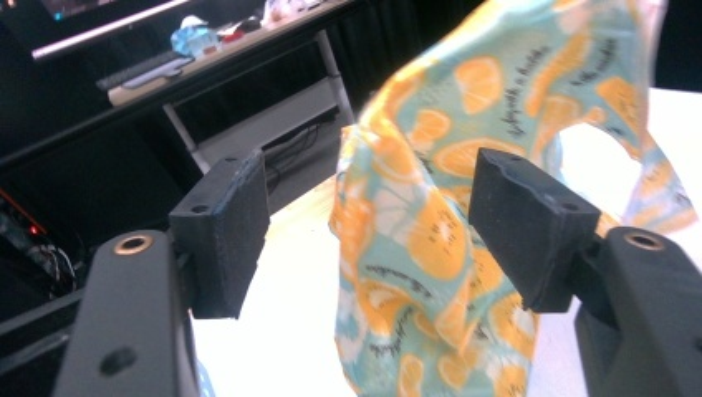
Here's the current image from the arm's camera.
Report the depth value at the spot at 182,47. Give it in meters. I'd say 1.1 m.
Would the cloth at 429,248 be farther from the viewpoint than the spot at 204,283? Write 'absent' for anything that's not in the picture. yep
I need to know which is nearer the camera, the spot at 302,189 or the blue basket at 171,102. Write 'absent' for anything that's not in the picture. absent
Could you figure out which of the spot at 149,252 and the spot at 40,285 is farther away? It's the spot at 40,285.
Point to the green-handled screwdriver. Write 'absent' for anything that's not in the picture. absent
